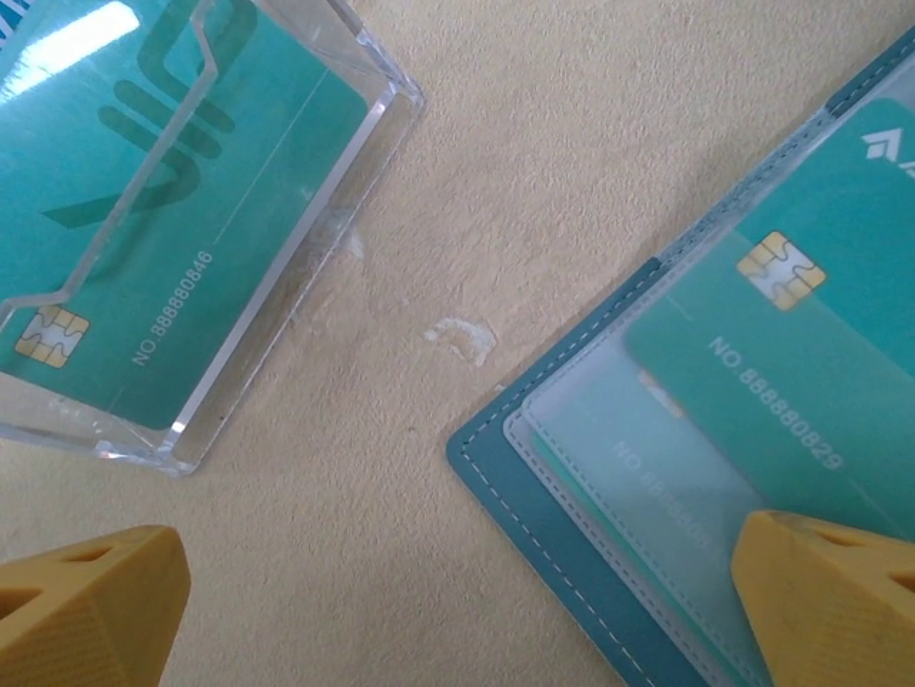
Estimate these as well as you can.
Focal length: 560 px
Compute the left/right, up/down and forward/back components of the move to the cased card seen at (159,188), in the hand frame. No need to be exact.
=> left by 58 millimetres, up by 51 millimetres and forward by 40 millimetres
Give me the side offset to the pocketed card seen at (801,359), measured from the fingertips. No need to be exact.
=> right by 61 millimetres
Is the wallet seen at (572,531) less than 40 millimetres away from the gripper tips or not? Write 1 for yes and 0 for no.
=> 1
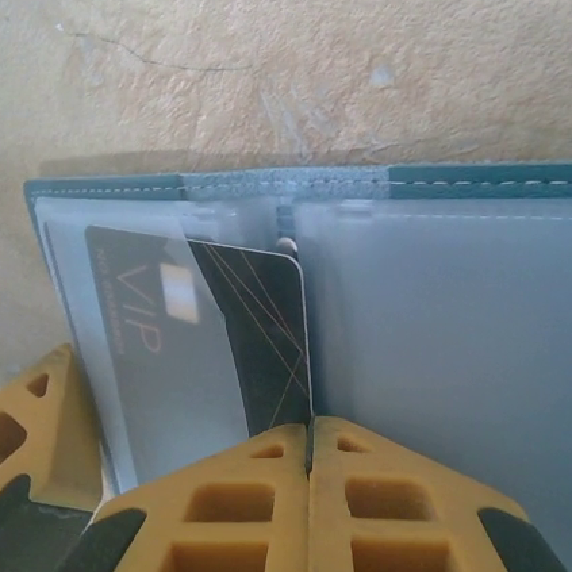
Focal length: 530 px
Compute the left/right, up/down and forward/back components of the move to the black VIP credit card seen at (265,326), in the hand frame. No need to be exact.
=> left by 9 millimetres, up by 18 millimetres and forward by 11 millimetres
